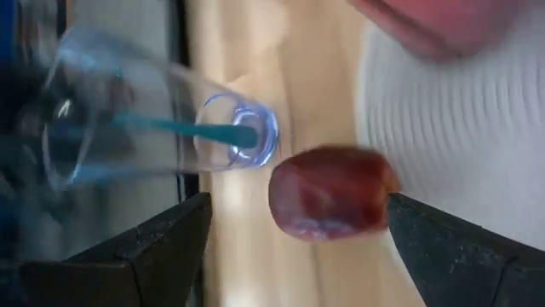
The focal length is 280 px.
closest to lens, the point at 340,118 or the spoon at 175,128 ... The spoon at 175,128.
the point at 278,135 depth value ... 23.8 cm.
measured depth of the point at 360,137 ... 19.0 cm.
viewer distance to the point at 352,276 ... 19.1 cm.
distance the point at 340,118 to the point at 220,101 ... 8.7 cm.
true distance the point at 352,276 to the spoon at 175,128 ... 15.3 cm.
the point at 220,101 z distance from camera ... 19.6 cm.
